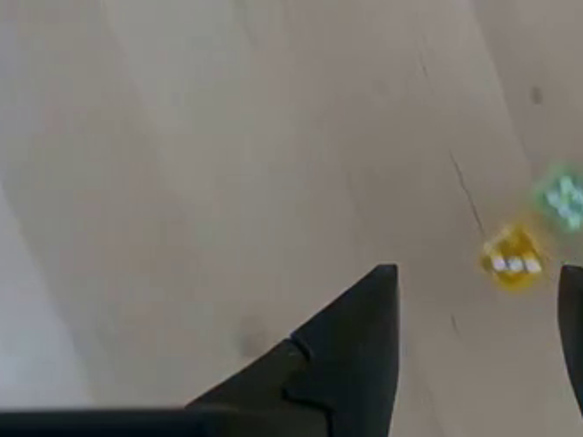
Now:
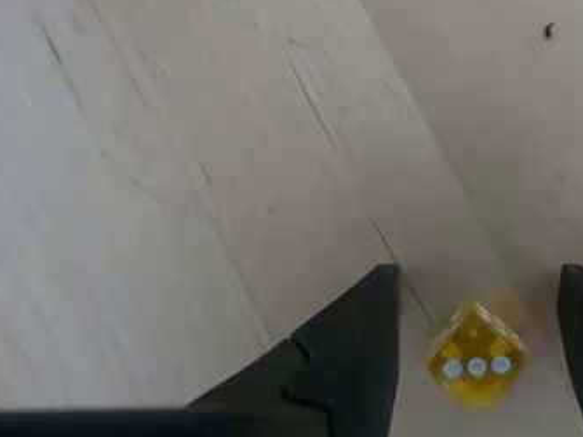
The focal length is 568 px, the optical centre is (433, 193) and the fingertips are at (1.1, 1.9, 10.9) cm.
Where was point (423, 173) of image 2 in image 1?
[491, 124]
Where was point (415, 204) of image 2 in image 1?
[480, 146]
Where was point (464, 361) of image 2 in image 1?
[506, 260]
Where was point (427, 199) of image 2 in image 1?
[489, 144]
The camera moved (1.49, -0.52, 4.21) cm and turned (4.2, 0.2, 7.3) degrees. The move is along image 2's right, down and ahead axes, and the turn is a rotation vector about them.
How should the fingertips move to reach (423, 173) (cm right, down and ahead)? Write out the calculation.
Match in image 1: (491, 124)
Lens distortion: small
Corrected for the turn = (491, 124) rotated by (-4.2, -0.2, -7.3) degrees = (482, 159)
Shift in x = 482 - 423 = 59 px
Pixels from centre = 482 - 433 = 49 px
Depth = (focal length · move right - pixels from centre · move ahead) / shift = (568 · 1.49 - 49 · 4.21) / 59 = (846.32 - 206.29) / 59 = 640.03 / 59 = 10.8 cm
Right of the camera = (x - centre x) · depth / focal length = (423 - 433) · 10.8 / 568 = -0.2 cm
Down from the camera = (y - centre y) · depth / focal length = (173 - 193) · 10.8 / 568 = -0.4 cm
From the fingertips = (right, down, depth) - fingertips = (-0.2, -0.4, 10.8) - (1.1, 1.9, 10.9) = (-1.3, -2.3, -0.1) cm
Between the fingers? no
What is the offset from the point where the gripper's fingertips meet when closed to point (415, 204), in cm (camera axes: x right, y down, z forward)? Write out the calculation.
Match in image 1: (480, 146)
Lens distortion: small
Corrected for the turn = (480, 146) rotated by (-4.2, -0.2, -7.3) degrees = (474, 182)
Shift in x = 474 - 415 = 59 px
Pixels from centre = 474 - 433 = 41 px
Depth = (focal length · move right - pixels from centre · move ahead) / shift = (568 · 1.49 - 41 · 4.21) / 59 = (846.32 - 172.61) / 59 = 673.71 / 59 = 11.4 cm
Right of the camera = (x - centre x) · depth / focal length = (415 - 433) · 11.4 / 568 = -0.4 cm
Down from the camera = (y - centre y) · depth / focal length = (204 - 193) · 11.4 / 568 = 0.2 cm
From the fingertips = (right, down, depth) - fingertips = (-0.4, 0.2, 11.4) - (1.1, 1.9, 10.9) = (-1.5, -1.7, 0.5) cm
Between the fingers? maybe
